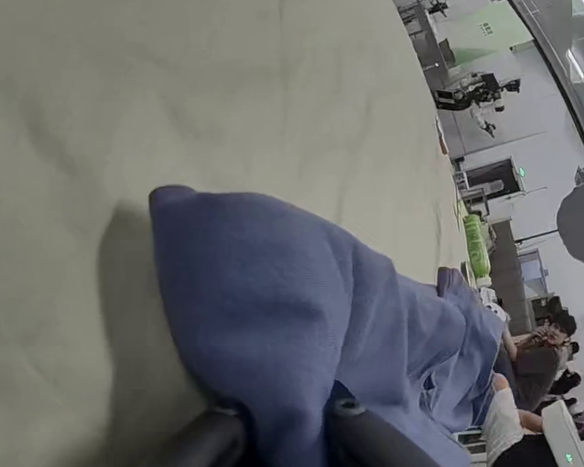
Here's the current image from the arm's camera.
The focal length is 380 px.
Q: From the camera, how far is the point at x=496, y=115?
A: approximately 427.5 cm
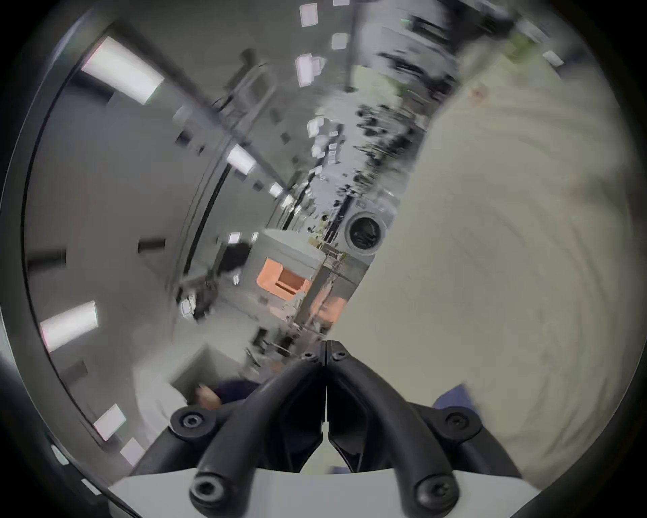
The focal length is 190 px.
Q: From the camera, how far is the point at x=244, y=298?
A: approximately 641.0 cm
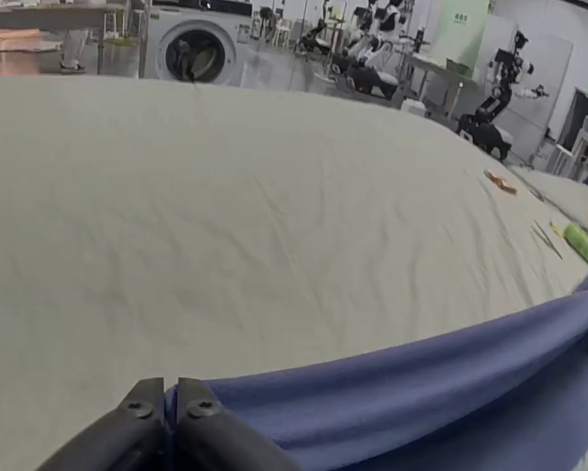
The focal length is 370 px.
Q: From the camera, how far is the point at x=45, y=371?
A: approximately 21.0 cm
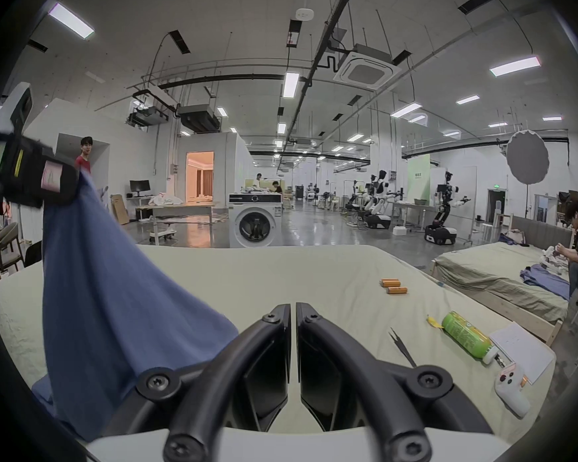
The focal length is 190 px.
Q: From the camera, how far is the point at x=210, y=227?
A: approximately 219.3 cm
